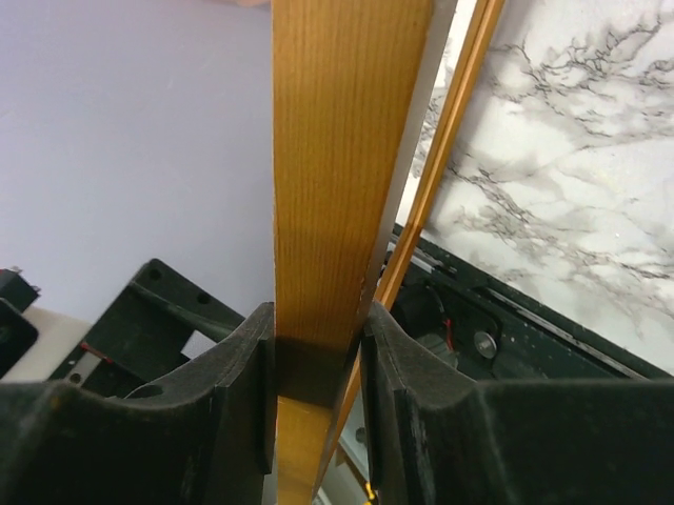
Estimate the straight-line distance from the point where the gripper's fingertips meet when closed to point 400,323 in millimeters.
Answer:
328

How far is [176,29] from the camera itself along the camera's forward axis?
503 mm

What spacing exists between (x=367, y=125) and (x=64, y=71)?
1.776ft

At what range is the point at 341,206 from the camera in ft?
0.269

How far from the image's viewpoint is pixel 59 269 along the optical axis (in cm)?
54.1

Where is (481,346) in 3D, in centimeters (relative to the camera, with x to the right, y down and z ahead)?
(15.6, 10.1, 45.3)

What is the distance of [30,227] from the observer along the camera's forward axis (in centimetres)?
50.6

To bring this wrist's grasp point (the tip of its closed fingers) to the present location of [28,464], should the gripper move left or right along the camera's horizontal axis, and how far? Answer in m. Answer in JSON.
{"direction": "left", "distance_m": 0.020}

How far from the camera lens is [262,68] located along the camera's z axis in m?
0.573

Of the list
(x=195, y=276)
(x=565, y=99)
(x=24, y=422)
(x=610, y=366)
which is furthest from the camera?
(x=195, y=276)

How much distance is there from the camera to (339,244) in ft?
0.290

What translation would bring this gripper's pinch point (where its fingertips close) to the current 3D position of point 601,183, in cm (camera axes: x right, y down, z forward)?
(20.1, -7.3, 15.6)

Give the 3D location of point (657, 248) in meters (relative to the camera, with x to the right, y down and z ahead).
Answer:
(0.221, -0.004, 0.284)

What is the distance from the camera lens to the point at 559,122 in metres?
0.320

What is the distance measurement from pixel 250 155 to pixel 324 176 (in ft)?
1.868

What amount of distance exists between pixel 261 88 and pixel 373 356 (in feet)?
1.837

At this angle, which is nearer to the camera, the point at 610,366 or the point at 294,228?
the point at 294,228

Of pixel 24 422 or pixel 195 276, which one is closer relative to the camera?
pixel 24 422

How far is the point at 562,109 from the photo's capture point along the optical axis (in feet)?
1.033

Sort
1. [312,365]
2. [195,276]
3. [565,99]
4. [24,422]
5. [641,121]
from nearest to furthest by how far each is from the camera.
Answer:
[24,422] → [312,365] → [641,121] → [565,99] → [195,276]

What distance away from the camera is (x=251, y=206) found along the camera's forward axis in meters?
0.651

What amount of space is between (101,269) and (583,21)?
0.606 meters

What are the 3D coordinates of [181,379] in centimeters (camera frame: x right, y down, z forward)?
(-3.0, 2.4, 7.8)

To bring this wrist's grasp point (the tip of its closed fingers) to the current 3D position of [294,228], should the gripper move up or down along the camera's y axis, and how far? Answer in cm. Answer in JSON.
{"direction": "up", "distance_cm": 2.5}

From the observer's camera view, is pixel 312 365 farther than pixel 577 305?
No

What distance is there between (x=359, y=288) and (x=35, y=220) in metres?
0.562

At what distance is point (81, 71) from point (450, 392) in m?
0.567
